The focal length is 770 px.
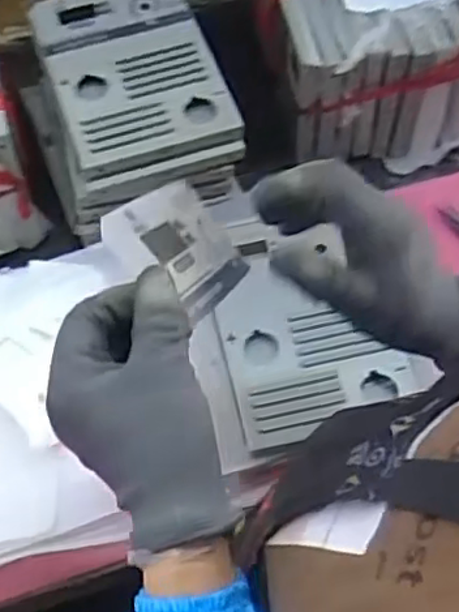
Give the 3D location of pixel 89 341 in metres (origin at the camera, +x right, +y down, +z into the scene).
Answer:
(-0.070, 0.017, 0.374)

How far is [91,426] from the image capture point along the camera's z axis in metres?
0.358

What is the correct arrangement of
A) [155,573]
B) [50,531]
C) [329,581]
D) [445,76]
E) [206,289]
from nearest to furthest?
[329,581] → [155,573] → [206,289] → [50,531] → [445,76]

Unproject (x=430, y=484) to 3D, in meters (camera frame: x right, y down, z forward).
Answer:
(0.070, 0.063, 0.276)

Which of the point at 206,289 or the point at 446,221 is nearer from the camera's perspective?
the point at 206,289

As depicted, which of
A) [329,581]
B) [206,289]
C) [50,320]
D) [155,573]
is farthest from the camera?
[50,320]

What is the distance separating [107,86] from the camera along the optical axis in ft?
2.336

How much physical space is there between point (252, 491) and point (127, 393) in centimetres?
35.2

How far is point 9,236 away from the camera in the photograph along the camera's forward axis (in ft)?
2.491

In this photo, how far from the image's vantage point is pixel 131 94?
712 millimetres

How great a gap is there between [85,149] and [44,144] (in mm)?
152

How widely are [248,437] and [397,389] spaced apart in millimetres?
138

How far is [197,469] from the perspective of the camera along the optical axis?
0.355 meters

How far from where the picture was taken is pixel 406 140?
2.753ft

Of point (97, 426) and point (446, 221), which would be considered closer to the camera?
point (97, 426)

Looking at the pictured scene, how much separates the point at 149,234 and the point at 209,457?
0.130 metres

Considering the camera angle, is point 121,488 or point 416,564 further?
point 121,488

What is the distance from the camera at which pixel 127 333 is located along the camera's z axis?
1.265ft

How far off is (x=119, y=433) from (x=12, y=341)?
37.0cm

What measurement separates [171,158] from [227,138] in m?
0.055

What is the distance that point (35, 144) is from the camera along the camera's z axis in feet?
2.606

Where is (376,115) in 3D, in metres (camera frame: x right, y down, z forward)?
(0.148, -0.194, 0.802)

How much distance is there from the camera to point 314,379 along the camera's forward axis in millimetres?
667
